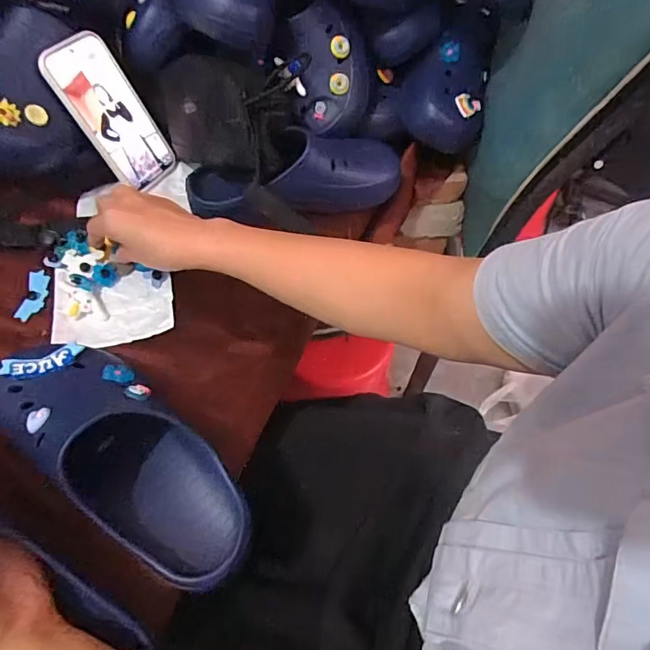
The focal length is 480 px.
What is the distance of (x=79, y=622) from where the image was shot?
31.3cm

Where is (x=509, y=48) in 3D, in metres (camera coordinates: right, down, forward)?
(0.228, -0.341, 0.592)

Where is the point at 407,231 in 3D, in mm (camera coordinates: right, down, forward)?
(126, -144, 739)

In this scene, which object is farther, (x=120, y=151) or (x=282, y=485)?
(x=120, y=151)

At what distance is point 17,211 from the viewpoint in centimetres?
54.5

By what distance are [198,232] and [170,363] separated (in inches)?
5.09

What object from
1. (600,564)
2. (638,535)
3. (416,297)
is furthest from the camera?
(416,297)

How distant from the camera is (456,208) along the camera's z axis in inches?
28.78

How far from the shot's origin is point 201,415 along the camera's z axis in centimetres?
44.8

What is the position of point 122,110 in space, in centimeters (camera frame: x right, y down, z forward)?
(-23.8, -25.2, 56.5)

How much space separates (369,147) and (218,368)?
34.2cm

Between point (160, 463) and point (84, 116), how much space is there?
1.297 feet

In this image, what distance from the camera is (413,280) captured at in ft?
1.373

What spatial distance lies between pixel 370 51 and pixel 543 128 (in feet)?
0.793

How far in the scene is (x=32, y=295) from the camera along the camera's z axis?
49.9 cm

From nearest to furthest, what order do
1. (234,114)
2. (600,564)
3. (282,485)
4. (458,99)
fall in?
(600,564), (282,485), (234,114), (458,99)

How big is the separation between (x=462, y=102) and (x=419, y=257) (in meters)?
0.310

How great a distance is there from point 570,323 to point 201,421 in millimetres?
320

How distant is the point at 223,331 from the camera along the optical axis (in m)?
0.490

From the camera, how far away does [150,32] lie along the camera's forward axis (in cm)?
57.7

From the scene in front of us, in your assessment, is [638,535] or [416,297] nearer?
[638,535]

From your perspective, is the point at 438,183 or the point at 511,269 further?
the point at 438,183

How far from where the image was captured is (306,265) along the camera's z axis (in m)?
0.441
